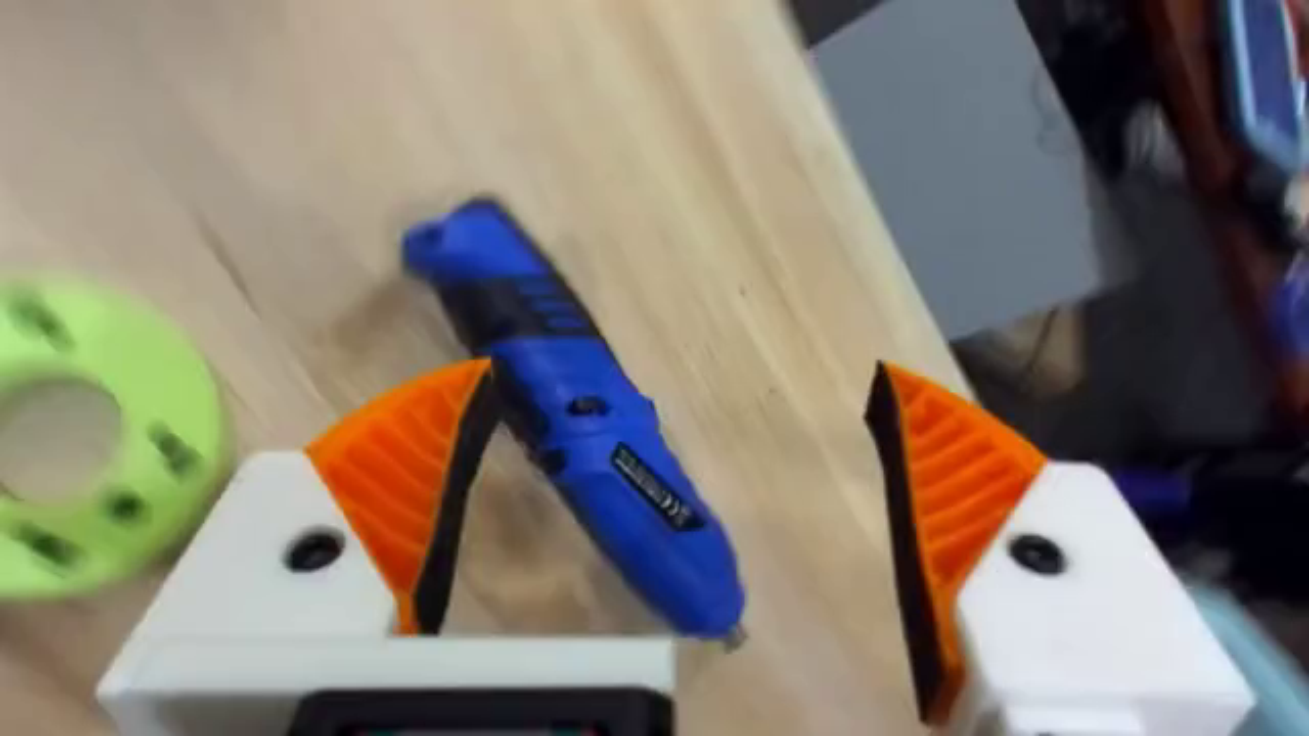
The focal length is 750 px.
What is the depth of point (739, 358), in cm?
39.1
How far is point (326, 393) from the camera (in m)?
0.283
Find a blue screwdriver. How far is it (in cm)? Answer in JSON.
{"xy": [583, 481], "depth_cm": 29.2}
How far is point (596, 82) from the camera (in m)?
0.369
